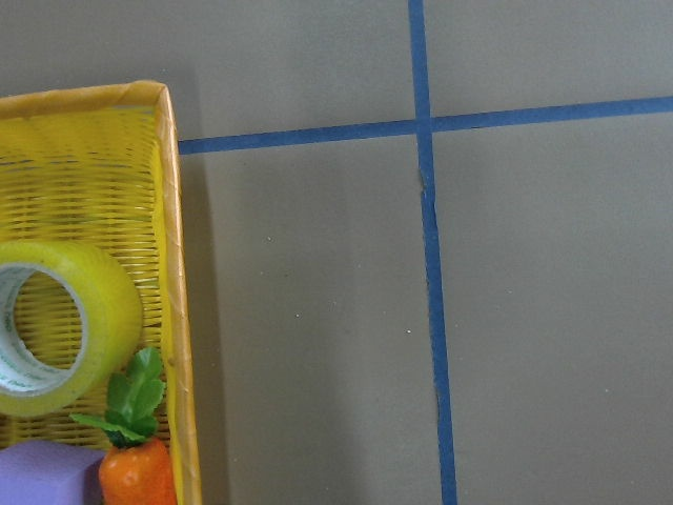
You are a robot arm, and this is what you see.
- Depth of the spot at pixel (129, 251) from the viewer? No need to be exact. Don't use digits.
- Thirty-four centimetres.
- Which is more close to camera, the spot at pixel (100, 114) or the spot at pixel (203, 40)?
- The spot at pixel (100, 114).
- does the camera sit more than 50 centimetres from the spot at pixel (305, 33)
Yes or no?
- No.
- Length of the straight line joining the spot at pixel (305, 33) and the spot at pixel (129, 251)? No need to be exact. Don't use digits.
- Twenty centimetres.
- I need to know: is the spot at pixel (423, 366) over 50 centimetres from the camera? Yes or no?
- No.
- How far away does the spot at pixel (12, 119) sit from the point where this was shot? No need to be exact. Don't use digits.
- Twenty-nine centimetres.
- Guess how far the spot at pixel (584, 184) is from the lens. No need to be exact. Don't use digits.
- Thirty-three centimetres.
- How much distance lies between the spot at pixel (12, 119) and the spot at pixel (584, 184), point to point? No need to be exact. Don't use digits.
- Thirty-seven centimetres.
